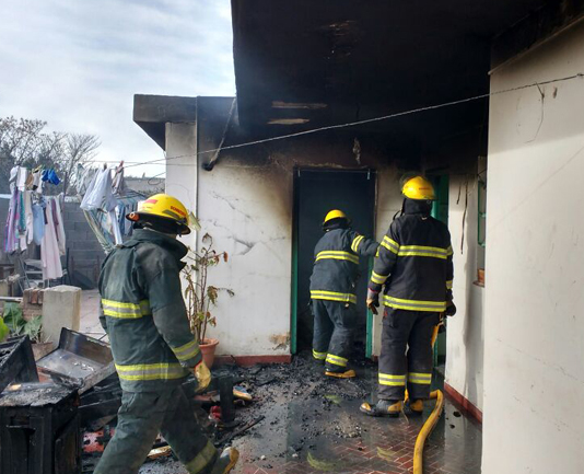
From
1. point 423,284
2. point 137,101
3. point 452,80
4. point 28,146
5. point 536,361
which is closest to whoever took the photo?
point 536,361

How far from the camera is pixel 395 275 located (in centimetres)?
495

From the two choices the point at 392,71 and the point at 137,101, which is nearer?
the point at 392,71

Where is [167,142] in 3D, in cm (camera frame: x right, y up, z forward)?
(-158, 120, 645)

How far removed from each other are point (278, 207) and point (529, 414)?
439 centimetres

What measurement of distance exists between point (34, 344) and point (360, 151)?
499 centimetres

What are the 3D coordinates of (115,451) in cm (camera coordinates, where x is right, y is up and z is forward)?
(-109, -132, 322)

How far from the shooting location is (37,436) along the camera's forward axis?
3494mm

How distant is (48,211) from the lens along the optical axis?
9.43 metres

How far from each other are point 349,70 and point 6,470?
147 inches

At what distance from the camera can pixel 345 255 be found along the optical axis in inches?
241

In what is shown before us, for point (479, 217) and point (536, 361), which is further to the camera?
point (479, 217)

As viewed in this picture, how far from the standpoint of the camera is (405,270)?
4843 millimetres

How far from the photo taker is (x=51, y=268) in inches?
380

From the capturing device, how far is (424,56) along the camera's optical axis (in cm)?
349

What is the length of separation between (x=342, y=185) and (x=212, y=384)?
4791 mm

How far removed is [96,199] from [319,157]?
3202 mm

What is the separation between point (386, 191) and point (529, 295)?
416 centimetres

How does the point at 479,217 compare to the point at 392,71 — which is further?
the point at 479,217

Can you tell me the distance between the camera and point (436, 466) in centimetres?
402

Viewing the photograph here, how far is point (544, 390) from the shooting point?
8.46ft

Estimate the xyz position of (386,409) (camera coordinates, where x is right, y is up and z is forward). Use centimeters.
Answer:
(93, -168, 502)

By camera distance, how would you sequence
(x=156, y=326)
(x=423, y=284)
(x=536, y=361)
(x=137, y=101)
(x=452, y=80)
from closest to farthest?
1. (x=536, y=361)
2. (x=156, y=326)
3. (x=452, y=80)
4. (x=423, y=284)
5. (x=137, y=101)
